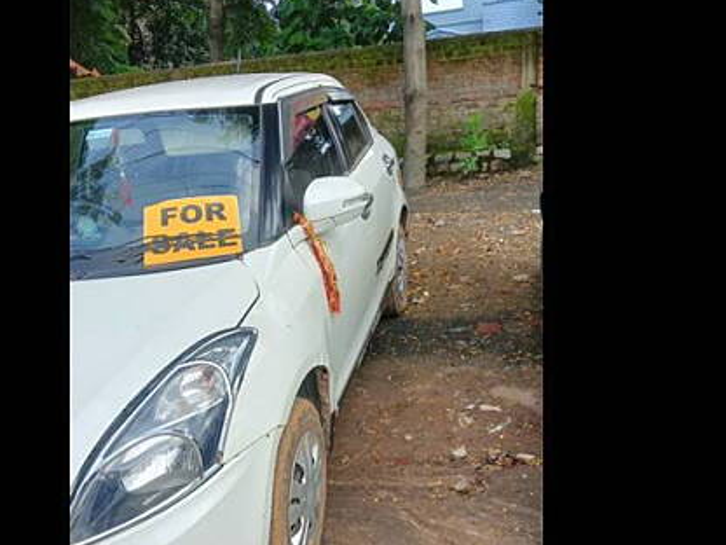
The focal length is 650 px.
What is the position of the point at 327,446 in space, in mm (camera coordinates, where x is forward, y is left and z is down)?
(2114, 118, 579)

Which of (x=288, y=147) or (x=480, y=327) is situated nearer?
(x=288, y=147)

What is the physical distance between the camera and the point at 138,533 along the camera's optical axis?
125 centimetres

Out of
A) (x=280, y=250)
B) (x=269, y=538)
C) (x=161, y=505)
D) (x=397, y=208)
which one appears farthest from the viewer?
(x=397, y=208)

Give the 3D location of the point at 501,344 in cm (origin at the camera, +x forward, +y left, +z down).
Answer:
(333, -70, 37)

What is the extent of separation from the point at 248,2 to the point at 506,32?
126 inches

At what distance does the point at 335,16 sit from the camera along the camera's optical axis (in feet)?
23.2

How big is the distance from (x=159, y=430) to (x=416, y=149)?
6096mm

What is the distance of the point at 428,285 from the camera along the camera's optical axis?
427cm

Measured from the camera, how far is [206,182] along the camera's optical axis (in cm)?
216

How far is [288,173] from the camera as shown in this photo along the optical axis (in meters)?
2.26

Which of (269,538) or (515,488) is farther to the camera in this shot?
(515,488)

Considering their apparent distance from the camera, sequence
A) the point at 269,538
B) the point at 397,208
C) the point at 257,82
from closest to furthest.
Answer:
the point at 269,538
the point at 257,82
the point at 397,208

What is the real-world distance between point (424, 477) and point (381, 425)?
41cm

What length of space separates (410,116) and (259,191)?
5.18 meters

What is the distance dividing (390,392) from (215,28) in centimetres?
330

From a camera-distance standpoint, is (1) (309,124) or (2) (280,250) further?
(1) (309,124)

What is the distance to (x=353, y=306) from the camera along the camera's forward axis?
8.52 ft

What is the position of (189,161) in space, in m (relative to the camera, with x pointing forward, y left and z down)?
(2.23, 0.60, -0.38)

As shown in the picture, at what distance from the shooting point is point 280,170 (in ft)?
7.27

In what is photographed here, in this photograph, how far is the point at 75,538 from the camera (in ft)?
3.98

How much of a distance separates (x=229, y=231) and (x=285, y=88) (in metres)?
0.86

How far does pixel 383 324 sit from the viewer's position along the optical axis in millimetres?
3735
